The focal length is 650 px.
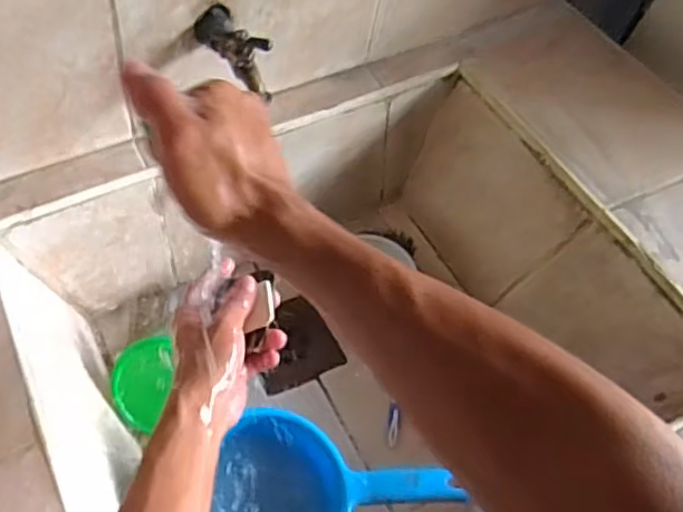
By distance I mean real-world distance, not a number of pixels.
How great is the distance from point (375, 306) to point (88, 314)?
596 mm

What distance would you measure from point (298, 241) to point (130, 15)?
16.46 inches

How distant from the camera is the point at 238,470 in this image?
62.1cm

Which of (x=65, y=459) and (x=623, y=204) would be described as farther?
(x=623, y=204)

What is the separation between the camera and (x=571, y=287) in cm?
77.9

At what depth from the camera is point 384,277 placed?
0.918 feet

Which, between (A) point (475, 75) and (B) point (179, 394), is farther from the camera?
(A) point (475, 75)

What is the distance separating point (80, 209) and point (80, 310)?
15.3 cm

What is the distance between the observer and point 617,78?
87.4 centimetres

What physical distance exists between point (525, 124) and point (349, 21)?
0.24 meters

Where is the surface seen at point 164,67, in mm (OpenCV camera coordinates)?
(-188, -198, 670)

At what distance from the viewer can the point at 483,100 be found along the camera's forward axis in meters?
0.85

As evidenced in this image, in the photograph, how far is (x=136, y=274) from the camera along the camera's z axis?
30.12 inches

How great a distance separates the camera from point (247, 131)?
30.6 centimetres

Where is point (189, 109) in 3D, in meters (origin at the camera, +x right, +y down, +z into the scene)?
(-0.070, -0.066, 0.290)

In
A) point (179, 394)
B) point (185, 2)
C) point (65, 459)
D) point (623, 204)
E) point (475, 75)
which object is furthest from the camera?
point (475, 75)

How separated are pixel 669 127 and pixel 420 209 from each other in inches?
11.46

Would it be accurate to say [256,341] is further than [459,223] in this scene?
No

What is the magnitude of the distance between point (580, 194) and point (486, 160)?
0.416ft

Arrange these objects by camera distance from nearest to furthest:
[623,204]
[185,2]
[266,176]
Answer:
[266,176]
[185,2]
[623,204]

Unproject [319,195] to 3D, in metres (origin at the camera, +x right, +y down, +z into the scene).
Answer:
(-0.035, -0.079, 0.874)

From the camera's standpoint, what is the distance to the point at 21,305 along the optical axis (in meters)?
0.62

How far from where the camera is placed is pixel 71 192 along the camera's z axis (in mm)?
675
